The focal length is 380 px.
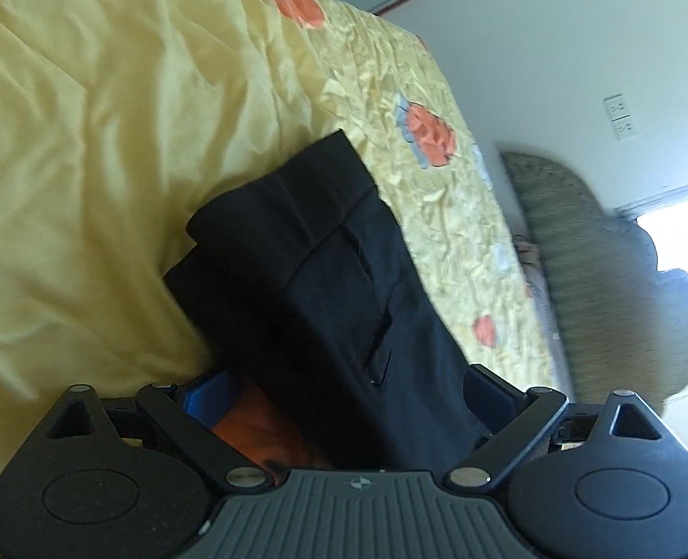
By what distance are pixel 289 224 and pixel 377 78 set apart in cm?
28.0

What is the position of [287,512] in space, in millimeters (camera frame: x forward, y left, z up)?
(54, 10, -38)

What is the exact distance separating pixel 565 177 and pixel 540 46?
1.779 ft

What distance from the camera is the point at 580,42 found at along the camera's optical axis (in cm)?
104.1

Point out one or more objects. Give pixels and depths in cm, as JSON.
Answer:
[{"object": "white double wall socket", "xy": [620, 118], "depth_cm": 111.4}, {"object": "plain white wall", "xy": [543, 37], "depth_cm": 109.9}, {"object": "scalloped grey-green padded headboard", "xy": [614, 287], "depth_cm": 140.0}]

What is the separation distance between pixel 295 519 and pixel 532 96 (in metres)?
1.589

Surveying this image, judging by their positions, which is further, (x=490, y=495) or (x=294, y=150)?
(x=294, y=150)

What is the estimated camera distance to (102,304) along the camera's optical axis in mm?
112

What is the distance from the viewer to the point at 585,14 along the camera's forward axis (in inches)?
38.18

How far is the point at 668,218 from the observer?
121.8 cm

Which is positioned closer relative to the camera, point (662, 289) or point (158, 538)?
point (158, 538)

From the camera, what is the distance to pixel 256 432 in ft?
0.491

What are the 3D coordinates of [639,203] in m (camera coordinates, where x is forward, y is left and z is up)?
(1.233, -1.246, 0.322)

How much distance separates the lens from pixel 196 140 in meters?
0.157

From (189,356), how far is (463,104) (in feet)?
5.030

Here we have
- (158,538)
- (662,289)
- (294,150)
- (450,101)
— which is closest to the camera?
(158,538)

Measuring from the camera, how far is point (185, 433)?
74 mm

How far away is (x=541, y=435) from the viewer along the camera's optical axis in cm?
7.1
